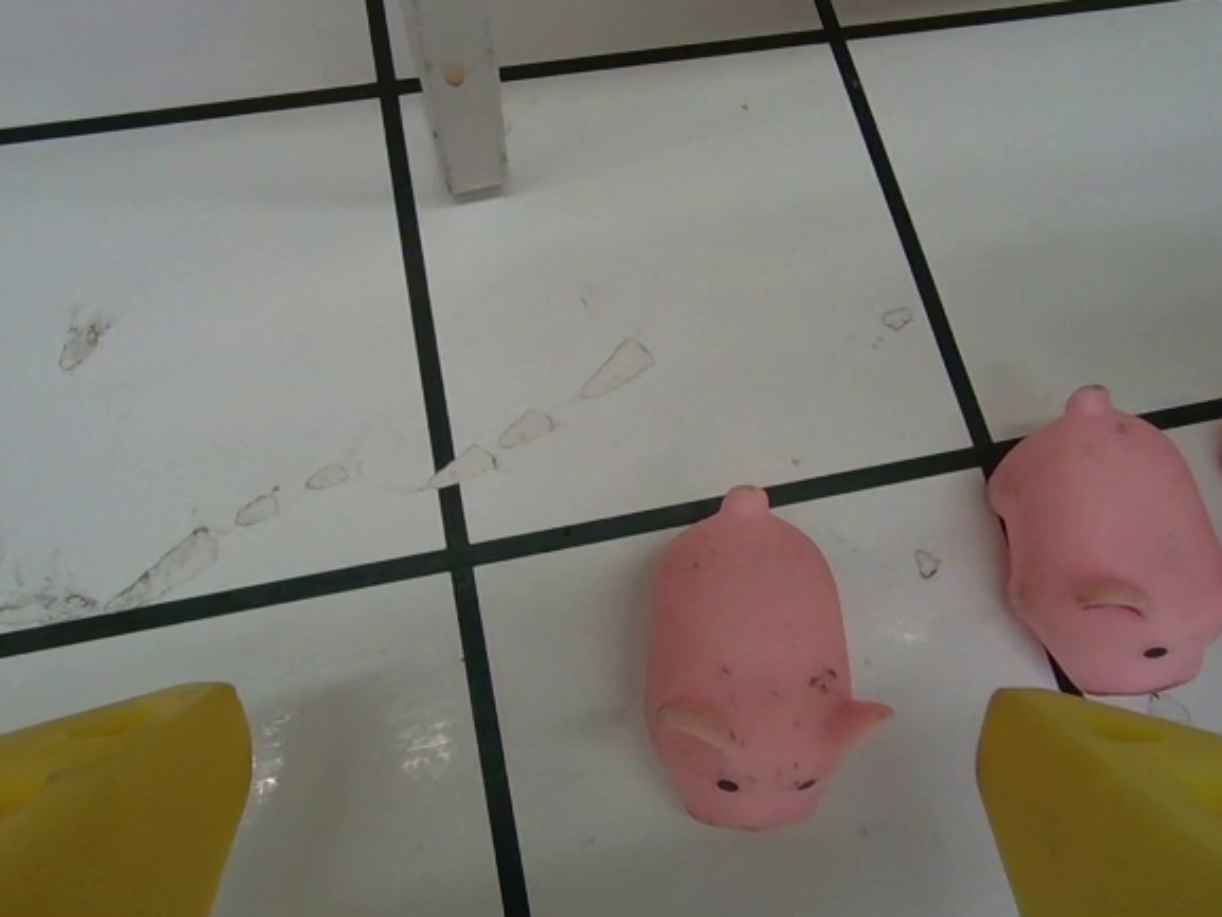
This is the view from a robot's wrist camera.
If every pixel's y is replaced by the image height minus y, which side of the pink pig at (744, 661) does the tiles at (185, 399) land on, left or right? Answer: Left.
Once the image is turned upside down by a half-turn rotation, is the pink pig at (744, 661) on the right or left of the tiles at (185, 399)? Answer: Left.
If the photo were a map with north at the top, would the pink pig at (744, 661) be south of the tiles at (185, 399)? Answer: Yes.
